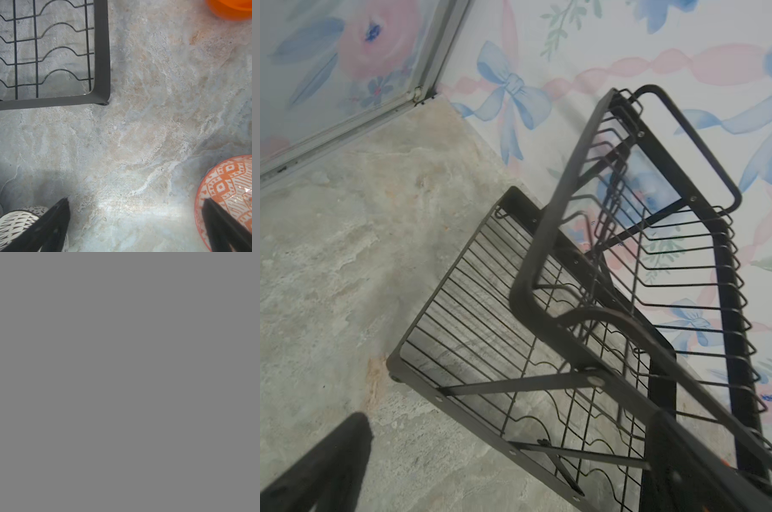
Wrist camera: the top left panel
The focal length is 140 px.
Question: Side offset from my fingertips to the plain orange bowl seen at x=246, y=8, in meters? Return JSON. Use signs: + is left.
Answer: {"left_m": -0.123}

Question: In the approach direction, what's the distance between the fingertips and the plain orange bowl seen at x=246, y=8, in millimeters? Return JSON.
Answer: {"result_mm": 129}

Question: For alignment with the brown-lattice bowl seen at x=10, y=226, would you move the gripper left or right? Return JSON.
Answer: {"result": "left"}

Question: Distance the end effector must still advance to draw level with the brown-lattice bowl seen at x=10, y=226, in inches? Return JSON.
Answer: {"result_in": 2.6}

